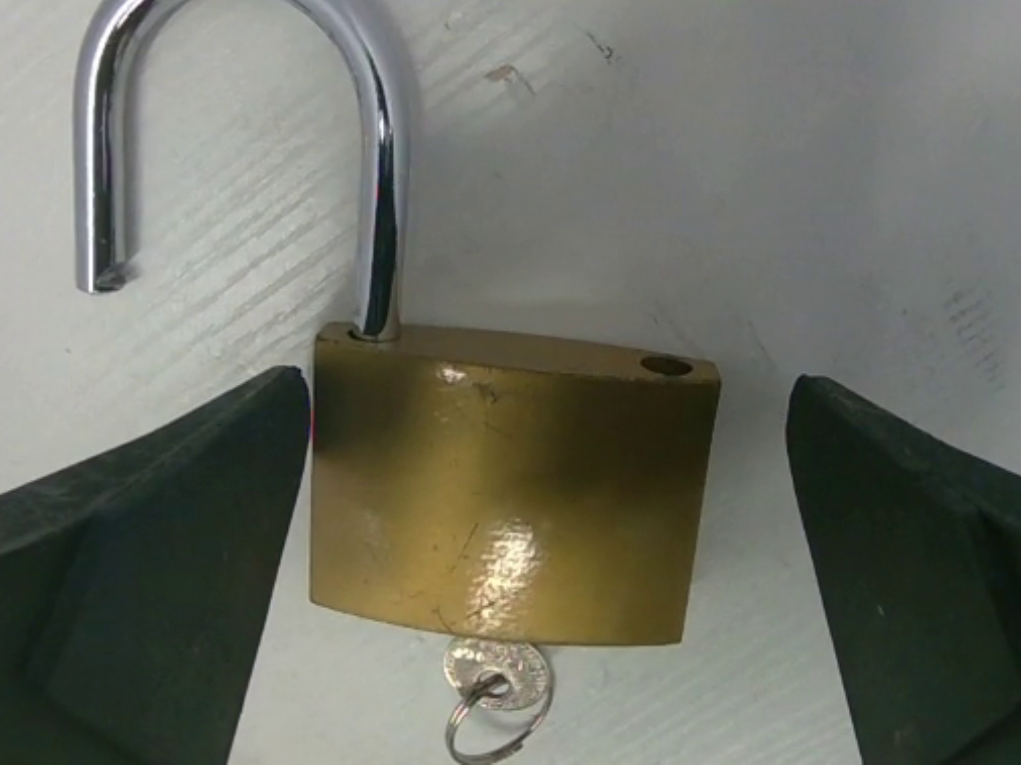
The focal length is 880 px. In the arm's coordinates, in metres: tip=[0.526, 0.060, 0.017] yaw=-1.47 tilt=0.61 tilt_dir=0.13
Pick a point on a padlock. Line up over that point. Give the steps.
Padlock: at (513, 447)
Spot straight below the gripper: (545, 386)
Gap right in the picture ≈ -0.005 m
Gap up in the picture ≈ -0.006 m
Picture right, in the arm's axes = (cos(yaw), sin(yaw)) = (cos(-1.47), sin(-1.47)) = (0.101, -0.995)
Picture up, in the arm's axes = (-sin(yaw), cos(yaw)) = (0.995, 0.101)
Move = gap right × picture right + gap up × picture up = -0.005 × (0.101, -0.995) + (-0.006) × (0.995, 0.101) = (-0.006, 0.004) m
Target = tip + move = (0.526, 0.060) + (-0.006, 0.004) = (0.520, 0.064) m
Distance to move = √((-0.006)² + 0.004²) = 0.007 m
Lined up to begin with (within 0.02 m)? 0.007 < 0.02, so yes
